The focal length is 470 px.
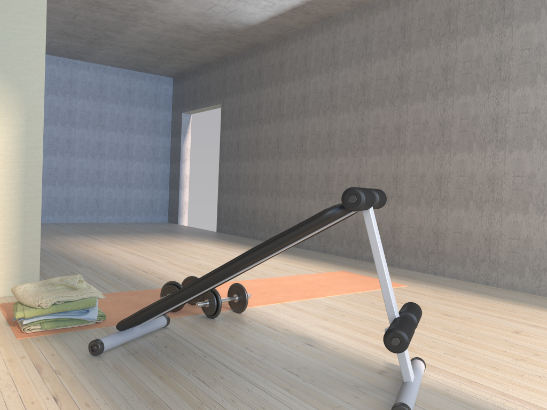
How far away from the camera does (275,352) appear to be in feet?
6.94

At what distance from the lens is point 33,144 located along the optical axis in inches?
116

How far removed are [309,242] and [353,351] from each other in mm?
3629

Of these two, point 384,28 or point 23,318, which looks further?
point 384,28

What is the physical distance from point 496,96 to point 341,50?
202 cm

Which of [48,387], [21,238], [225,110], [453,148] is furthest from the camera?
[225,110]

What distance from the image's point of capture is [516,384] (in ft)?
6.15

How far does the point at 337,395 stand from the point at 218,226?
19.7 feet

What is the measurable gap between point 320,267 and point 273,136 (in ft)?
8.13

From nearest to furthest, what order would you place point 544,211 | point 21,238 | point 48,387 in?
1. point 48,387
2. point 21,238
3. point 544,211

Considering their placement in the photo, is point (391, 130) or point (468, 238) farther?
point (391, 130)

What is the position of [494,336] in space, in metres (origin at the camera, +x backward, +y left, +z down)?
(-2.52, -1.18, 0.70)

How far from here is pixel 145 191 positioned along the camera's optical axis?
29.0 ft

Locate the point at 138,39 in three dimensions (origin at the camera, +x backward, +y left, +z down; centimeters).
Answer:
(-673, 192, -235)

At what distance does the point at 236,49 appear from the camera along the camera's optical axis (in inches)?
276

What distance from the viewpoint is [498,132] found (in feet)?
12.8

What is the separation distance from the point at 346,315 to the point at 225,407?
4.50 ft

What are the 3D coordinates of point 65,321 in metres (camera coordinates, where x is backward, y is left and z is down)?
(-2.33, 1.02, 0.57)

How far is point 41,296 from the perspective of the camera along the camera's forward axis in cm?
228

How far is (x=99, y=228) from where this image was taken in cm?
733

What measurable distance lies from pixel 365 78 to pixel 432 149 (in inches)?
47.1

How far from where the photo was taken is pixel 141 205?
882 centimetres

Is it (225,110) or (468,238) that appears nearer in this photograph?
(468,238)
